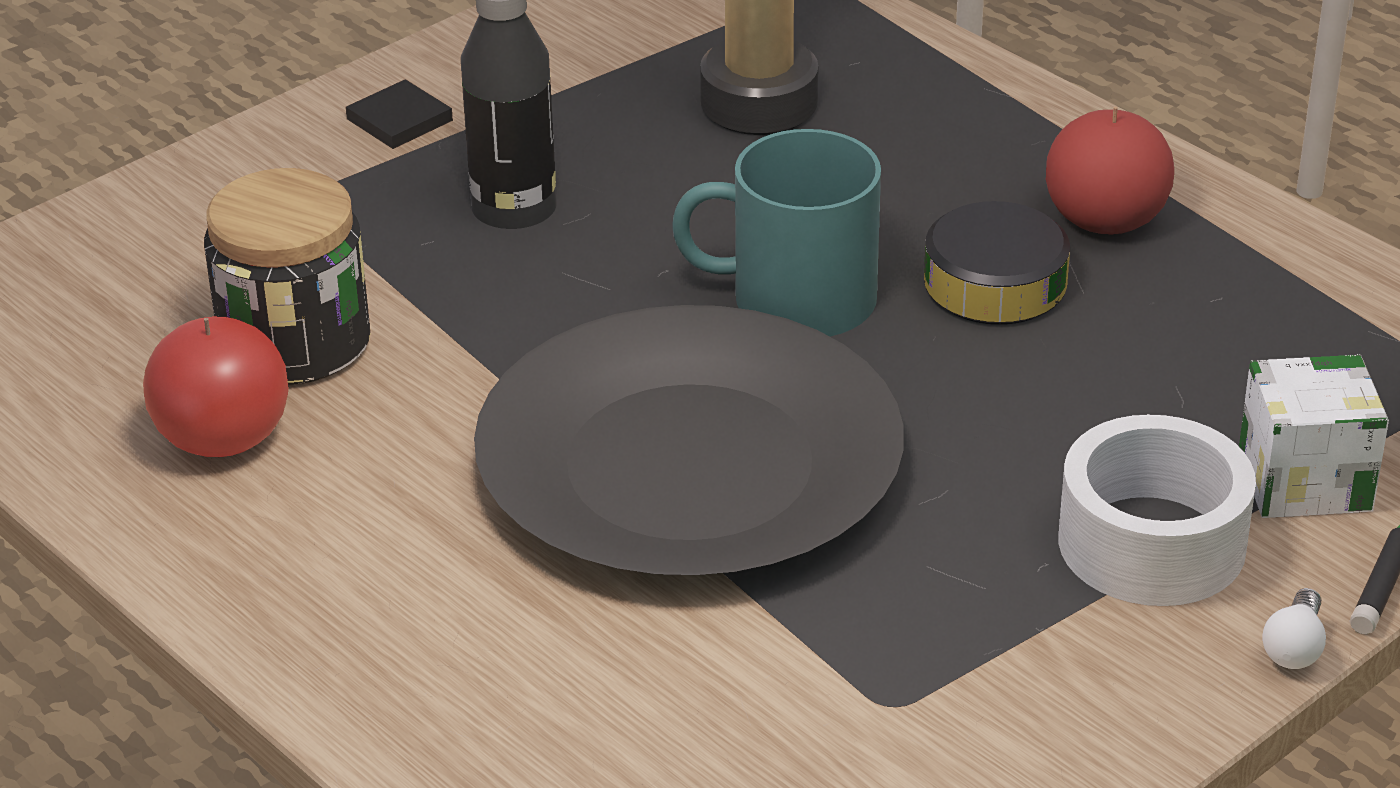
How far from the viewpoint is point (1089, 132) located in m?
1.724

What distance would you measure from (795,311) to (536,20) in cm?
40.1

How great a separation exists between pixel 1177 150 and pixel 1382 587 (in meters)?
0.433

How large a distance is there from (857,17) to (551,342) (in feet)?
1.446

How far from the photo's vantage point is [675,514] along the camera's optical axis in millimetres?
1551

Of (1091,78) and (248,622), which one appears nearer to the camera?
(248,622)

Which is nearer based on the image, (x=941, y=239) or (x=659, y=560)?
(x=659, y=560)

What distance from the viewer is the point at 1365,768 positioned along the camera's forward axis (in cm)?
243.3

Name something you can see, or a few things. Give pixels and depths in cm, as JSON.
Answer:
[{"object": "mug", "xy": [796, 243], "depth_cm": 163.9}, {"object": "plate", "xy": [689, 440], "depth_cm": 160.1}]

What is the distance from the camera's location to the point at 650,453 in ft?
5.223

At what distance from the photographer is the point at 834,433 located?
1.596m

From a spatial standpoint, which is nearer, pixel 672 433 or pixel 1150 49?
pixel 672 433

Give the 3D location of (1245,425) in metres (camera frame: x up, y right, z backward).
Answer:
(-0.017, 0.298, -1.572)

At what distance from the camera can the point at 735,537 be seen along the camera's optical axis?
1533mm

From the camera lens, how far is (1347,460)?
1.527 meters

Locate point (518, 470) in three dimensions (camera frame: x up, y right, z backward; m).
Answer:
(-0.042, -0.099, -1.565)

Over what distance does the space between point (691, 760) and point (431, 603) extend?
0.179 meters

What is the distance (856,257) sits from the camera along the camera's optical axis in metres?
1.657
